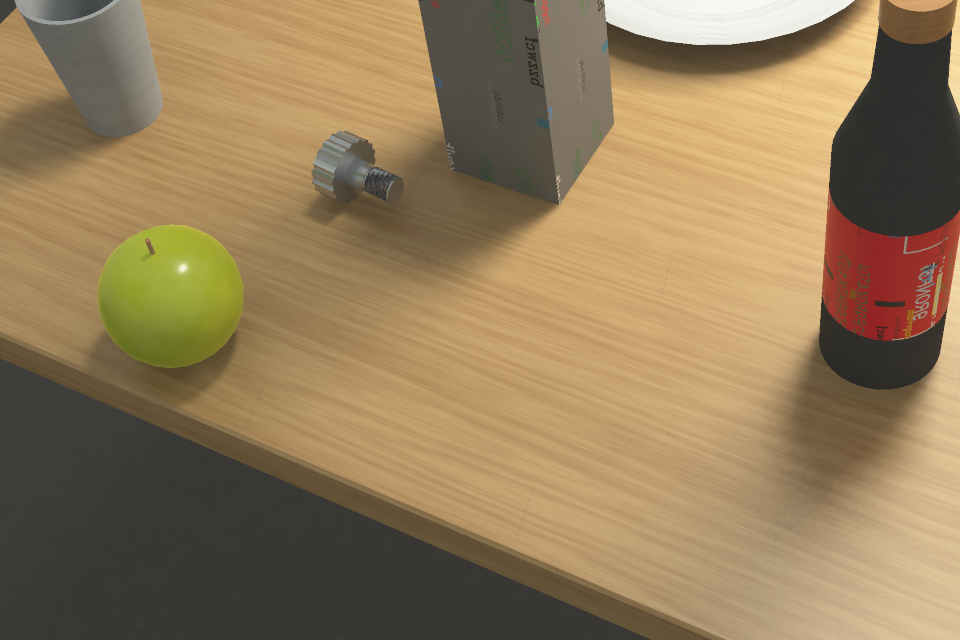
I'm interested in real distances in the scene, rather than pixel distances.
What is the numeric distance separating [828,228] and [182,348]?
0.327m

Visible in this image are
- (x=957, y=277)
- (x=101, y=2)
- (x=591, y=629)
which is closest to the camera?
(x=957, y=277)

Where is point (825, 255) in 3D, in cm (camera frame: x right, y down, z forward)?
(16.3, -3.0, 77.2)

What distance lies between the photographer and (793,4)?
0.973 m

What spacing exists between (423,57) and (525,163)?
0.460ft

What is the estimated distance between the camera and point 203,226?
0.932m

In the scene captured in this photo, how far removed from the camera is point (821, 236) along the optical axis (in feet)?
2.861

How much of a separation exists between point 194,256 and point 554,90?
0.204 m

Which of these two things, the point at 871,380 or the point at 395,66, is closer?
the point at 871,380

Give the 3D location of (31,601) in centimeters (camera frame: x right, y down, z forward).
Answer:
(-51.5, 32.3, 187.6)

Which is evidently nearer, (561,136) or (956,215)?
(956,215)

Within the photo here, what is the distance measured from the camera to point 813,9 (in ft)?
3.146

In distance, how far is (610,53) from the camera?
980 mm

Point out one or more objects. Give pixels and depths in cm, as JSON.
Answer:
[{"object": "bolt", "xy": [352, 170], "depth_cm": 90.9}]

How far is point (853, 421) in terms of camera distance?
0.797 meters

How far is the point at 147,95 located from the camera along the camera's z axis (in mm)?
974

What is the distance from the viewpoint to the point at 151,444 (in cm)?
199.4

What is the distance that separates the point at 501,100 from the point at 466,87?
0.021m
